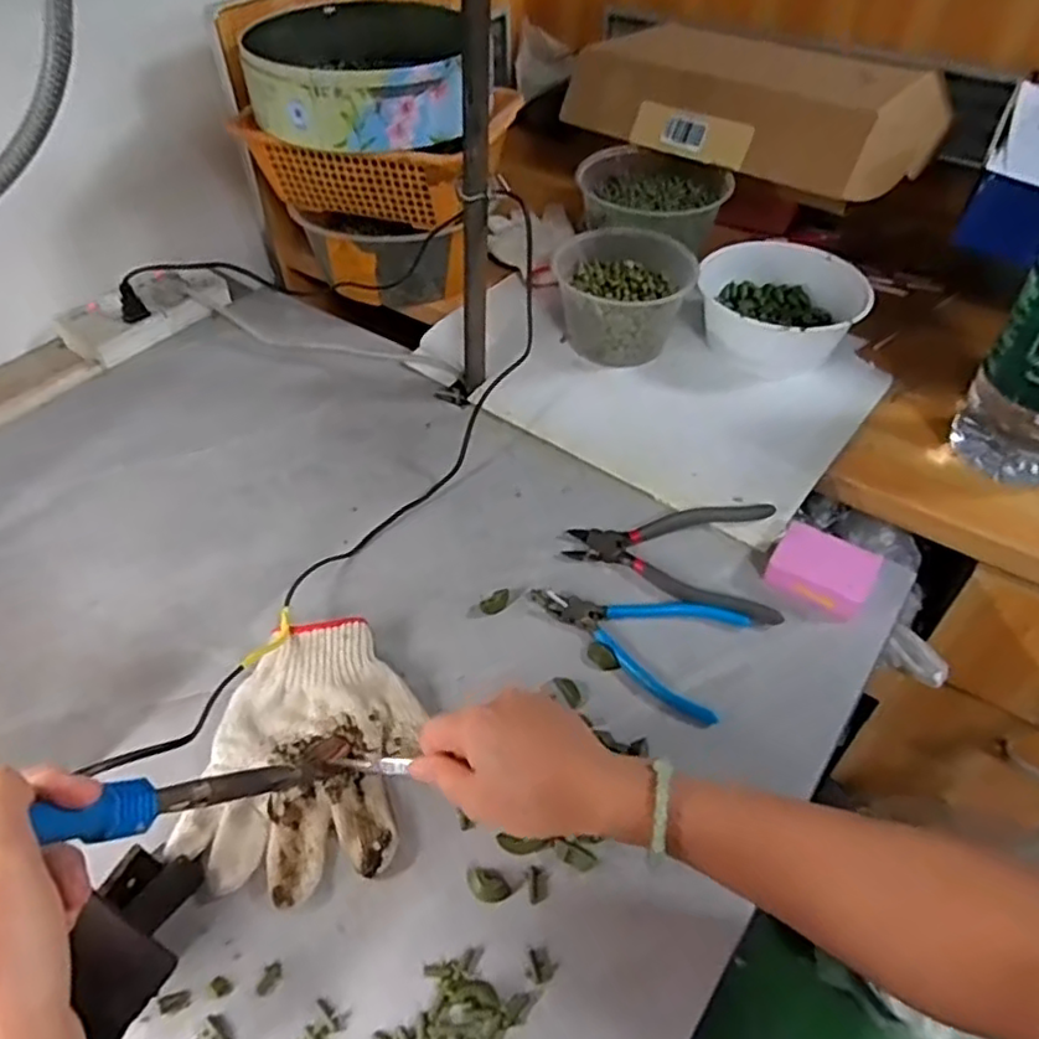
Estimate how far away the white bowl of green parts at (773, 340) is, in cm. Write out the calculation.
Opposite edges: (701, 298), (875, 298)
Physical span across the view: about 17.9 cm
Apparent span = 875 - 701 = 174 px
Focal length: about 750 px
Depth = focal length * physical span / apparent span = 750 * 17.9 / 174 = 77.2 cm
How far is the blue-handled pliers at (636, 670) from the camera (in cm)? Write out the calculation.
Opposite edges: (531, 591), (716, 721)
Physical span across the view: about 17.0 cm
Apparent span = sqrt((716 - 531)^2 + (721 - 591)^2) = 226 px
Depth = focal length * physical span / apparent span = 750 * 17.0 / 226 = 56.4 cm
